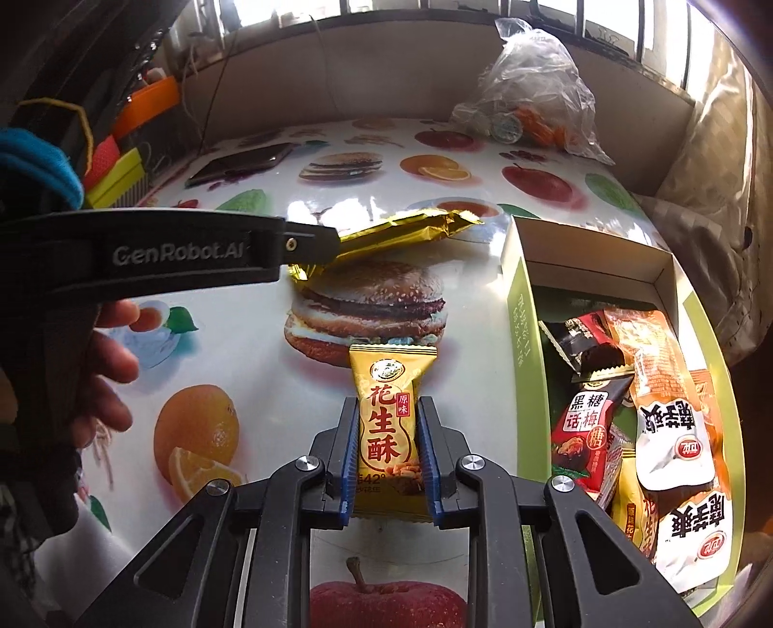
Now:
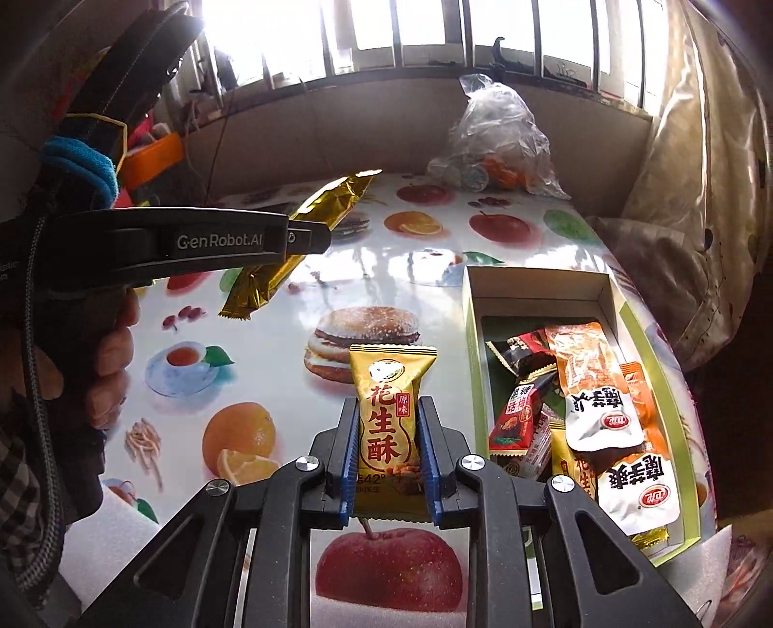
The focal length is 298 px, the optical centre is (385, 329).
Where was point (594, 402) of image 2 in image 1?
[668, 421]
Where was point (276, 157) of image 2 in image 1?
[280, 98]
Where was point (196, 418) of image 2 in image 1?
[149, 401]
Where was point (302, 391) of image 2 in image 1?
[278, 374]
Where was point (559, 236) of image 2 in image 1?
[604, 202]
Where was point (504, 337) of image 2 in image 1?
[557, 317]
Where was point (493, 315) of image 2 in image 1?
[541, 285]
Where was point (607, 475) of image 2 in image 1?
[670, 518]
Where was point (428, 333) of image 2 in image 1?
[456, 301]
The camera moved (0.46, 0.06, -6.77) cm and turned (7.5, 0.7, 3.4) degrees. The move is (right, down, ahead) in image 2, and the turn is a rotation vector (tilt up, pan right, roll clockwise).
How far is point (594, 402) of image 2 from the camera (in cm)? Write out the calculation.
Match in image 1: (668, 421)
Lens distortion: too large to triangulate
Depth ≈ 15.3 cm
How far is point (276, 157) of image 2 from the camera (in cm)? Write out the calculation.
Match in image 1: (280, 98)
Lens distortion: too large to triangulate
Depth ≈ 54.9 cm
